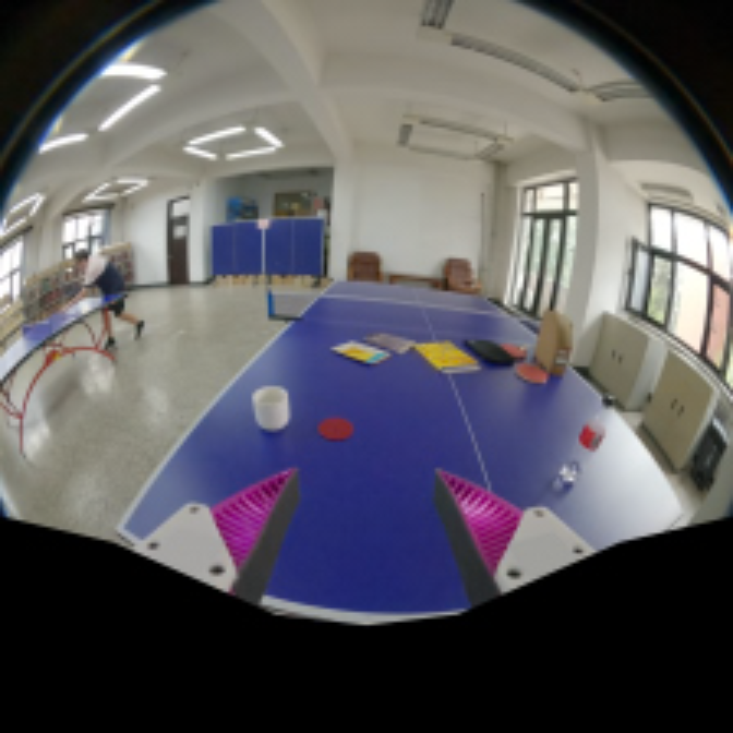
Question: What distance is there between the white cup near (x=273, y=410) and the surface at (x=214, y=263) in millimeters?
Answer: 7296

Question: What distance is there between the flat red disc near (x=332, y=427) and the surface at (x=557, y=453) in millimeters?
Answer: 636

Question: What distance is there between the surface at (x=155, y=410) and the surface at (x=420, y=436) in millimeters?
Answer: 2185

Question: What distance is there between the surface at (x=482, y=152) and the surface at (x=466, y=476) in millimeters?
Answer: 5480

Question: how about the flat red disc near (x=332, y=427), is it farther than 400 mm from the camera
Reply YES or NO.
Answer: YES

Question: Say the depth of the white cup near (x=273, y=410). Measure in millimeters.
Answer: 659

